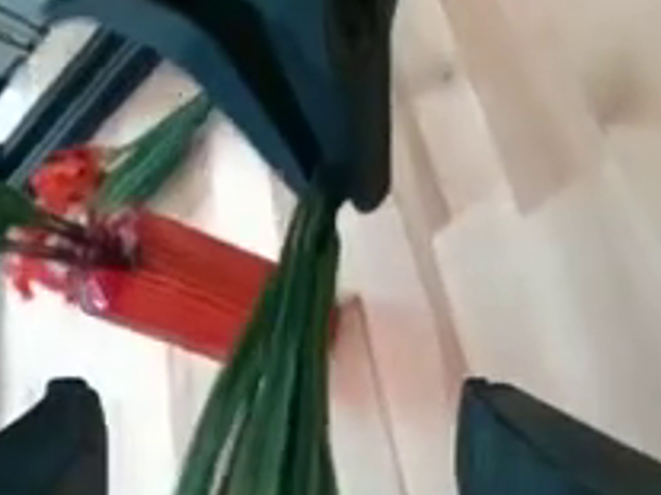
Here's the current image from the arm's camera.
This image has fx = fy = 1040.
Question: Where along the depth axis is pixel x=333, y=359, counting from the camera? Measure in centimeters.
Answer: Its depth is about 47.7 centimeters.

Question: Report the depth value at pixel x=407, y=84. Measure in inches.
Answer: It's 19.9 inches away.

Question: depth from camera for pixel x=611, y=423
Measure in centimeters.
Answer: Somewhere near 36.4 centimeters.

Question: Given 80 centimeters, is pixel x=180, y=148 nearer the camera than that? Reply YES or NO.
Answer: YES

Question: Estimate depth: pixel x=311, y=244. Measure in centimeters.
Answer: Close to 21.5 centimeters.

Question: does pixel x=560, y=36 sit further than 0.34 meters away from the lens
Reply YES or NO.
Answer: YES

